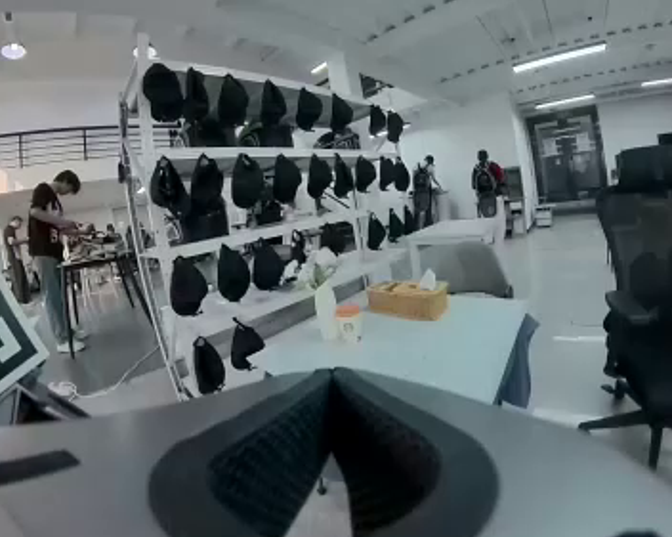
Depth comparison of pixel (520, 33) and pixel (251, 125): the farther is pixel (520, 33).
Pixel (401, 176) sits 2.32 m from the camera.
As far as I can tell, pixel (514, 144) is 4.51 m from the camera.
The vector from pixel (514, 144) to pixel (251, 125) has a length of 5.02 m.
